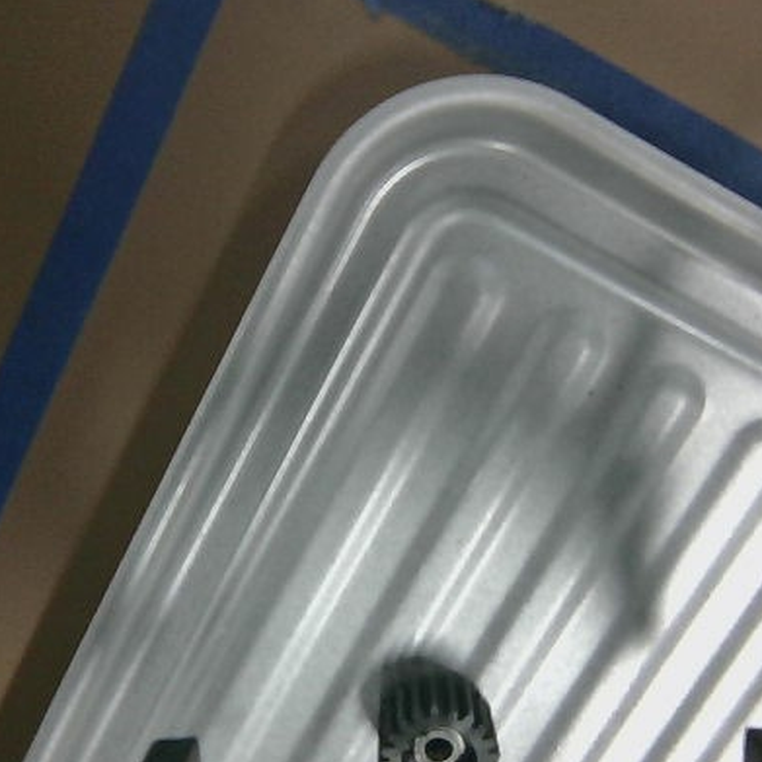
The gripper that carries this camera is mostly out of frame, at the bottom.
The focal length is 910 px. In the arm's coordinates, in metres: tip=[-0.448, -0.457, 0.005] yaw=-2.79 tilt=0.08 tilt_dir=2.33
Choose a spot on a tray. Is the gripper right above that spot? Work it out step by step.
Tray: pixel (414, 349)
Where the gripper would land: (466, 755)
Offset right in the picture ~ -0.007 m
Offset up in the picture ~ 0.071 m
Picture right, in the arm's axes = (cos(yaw), sin(yaw)) = (cos(-2.79), sin(-2.79)) = (-0.939, -0.344)
Picture up, in the arm's axes = (-sin(yaw), cos(yaw)) = (0.344, -0.939)
Move = offset right * picture right + offset up * picture up = -0.007 * (-0.939, -0.344) + 0.071 * (0.344, -0.939) = (0.031, -0.064) m
New position = tip + move = (-0.448, -0.457) + (0.031, -0.064) = (-0.417, -0.521) m
Distance to move = sqrt(0.031**2 + (-0.064)**2) = 0.071 m
Lined up (within 0.02 m)? 0.071 >= 0.02, so no
